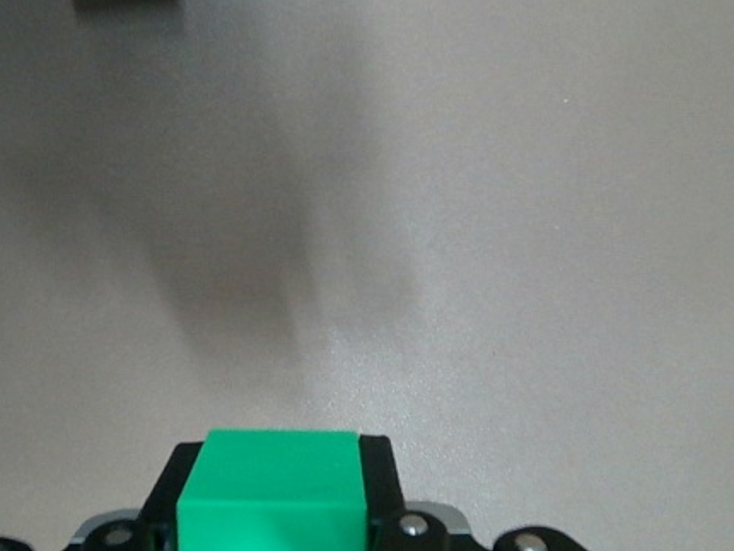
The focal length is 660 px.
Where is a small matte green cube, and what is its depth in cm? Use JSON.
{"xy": [273, 502], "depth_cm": 11.6}
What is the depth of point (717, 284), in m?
0.24
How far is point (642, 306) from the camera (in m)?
0.24
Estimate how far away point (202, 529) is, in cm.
11.5
